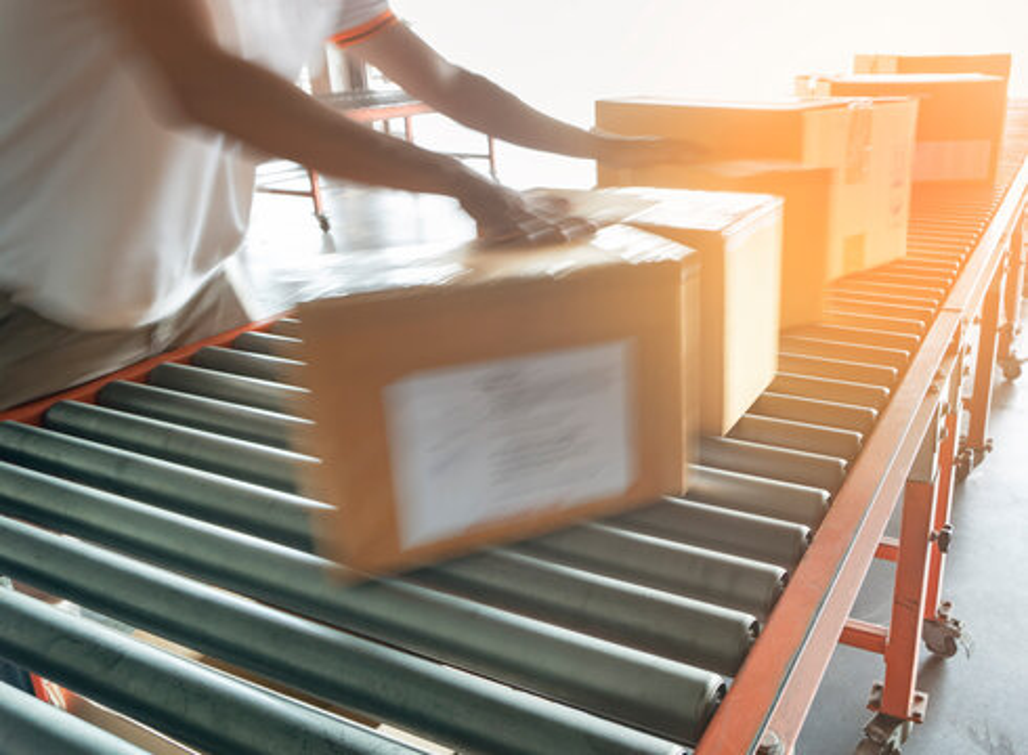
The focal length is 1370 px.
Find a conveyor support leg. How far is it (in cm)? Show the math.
Location: (982, 380)
Opposite edges: (966, 475), (999, 269)
Size in pixels = √((999 - 966)² + (475 - 269)²) = 209 px
Physical size ≈ 48.6 cm
Depth = focal length × physical size / size in pixels = 1370 × 48.6 / 209 = 318.6 cm
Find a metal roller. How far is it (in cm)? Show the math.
Location: (601, 609)
Opposite edges: (412, 575), (752, 642)
Size in pixels = √((752 - 412)² + (642 - 575)²) = 347 px
Physical size ≈ 31.0 cm
Depth = focal length × physical size / size in pixels = 1370 × 31.0 / 347 = 122.4 cm
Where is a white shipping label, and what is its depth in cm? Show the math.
Location: (510, 437)
Opposite edges: (393, 475), (632, 399)
Size in pixels = √((632 - 393)² + (475 - 399)²) = 251 px
Physical size ≈ 23.4 cm
Depth = focal length × physical size / size in pixels = 1370 × 23.4 / 251 = 127.7 cm
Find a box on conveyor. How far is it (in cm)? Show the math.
Location: (500, 395)
Opposite edges: (311, 483), (693, 319)
Size in pixels = √((693 - 311)² + (483 - 319)²) = 416 px
Physical size ≈ 38.6 cm
Depth = focal length × physical size / size in pixels = 1370 × 38.6 / 416 = 127.1 cm
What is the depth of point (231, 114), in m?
1.467
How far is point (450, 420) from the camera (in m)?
1.253
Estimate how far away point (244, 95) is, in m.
1.462
